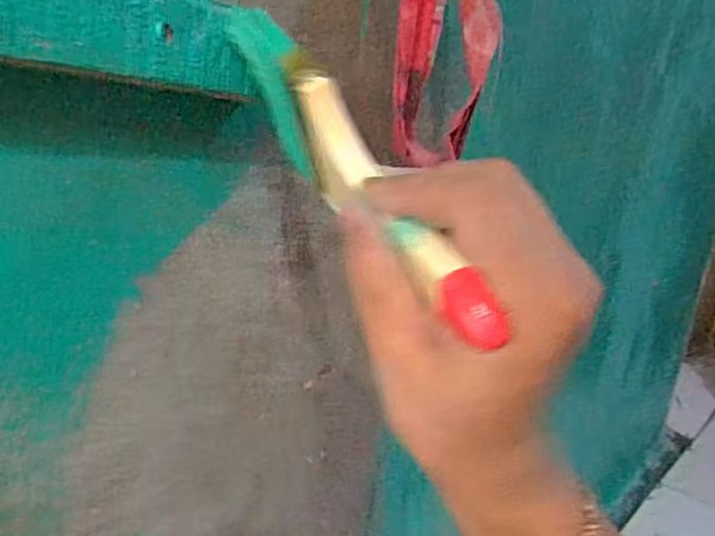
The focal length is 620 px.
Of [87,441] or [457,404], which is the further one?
[87,441]

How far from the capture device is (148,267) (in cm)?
30.5

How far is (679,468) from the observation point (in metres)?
1.613

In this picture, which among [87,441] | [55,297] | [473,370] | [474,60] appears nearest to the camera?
[473,370]

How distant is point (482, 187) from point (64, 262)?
0.610ft

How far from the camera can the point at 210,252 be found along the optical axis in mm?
336

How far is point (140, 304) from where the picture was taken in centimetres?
30.6

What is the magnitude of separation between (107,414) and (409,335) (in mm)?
186

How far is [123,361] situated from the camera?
0.307 metres

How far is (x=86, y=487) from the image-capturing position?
30.5 centimetres

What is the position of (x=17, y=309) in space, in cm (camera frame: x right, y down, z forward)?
(-14.7, 1.8, 25.6)

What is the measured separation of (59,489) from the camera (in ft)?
0.961

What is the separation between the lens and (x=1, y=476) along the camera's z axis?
26.7 centimetres

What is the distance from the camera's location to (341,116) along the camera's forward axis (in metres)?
0.243

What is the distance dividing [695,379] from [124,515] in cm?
213.1

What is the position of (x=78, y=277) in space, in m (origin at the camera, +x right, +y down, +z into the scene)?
(-0.129, 0.005, 0.276)

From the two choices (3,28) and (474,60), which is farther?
(474,60)

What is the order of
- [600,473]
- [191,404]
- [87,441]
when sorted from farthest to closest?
[600,473]
[191,404]
[87,441]

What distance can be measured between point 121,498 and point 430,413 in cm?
20.7

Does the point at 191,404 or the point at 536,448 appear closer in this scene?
the point at 536,448

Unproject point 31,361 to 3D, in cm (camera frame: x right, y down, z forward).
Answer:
(-14.7, 4.2, 26.6)

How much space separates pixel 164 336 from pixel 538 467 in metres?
0.201

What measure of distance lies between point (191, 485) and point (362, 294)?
216mm
